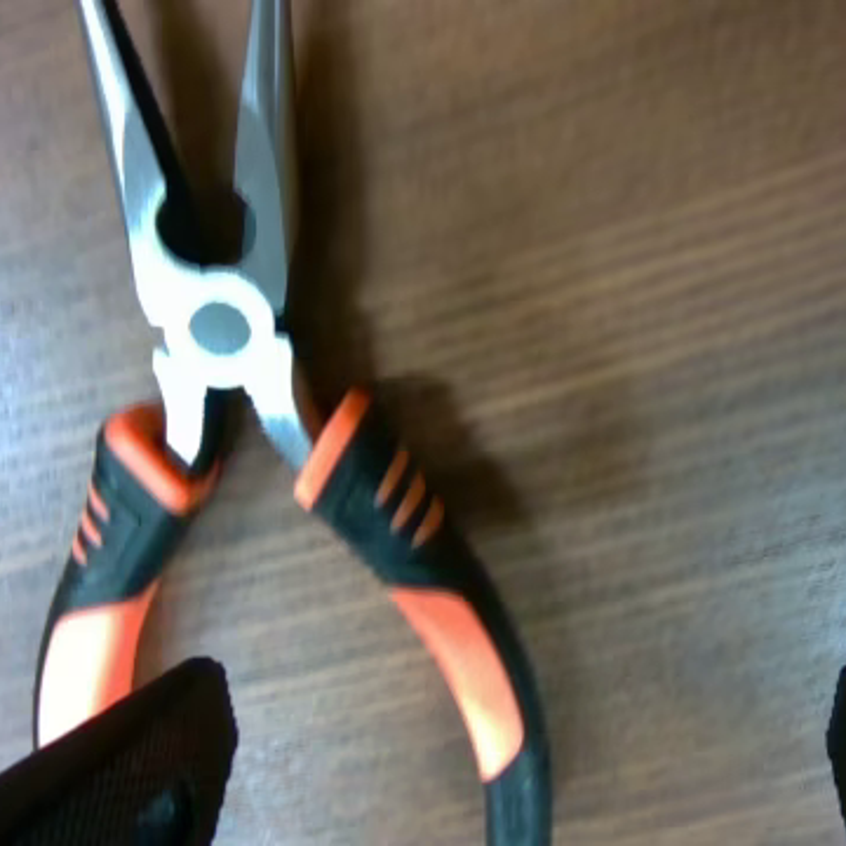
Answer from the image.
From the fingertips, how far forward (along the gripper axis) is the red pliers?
3.6 cm
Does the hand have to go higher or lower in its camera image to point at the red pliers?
up
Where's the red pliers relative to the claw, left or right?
left
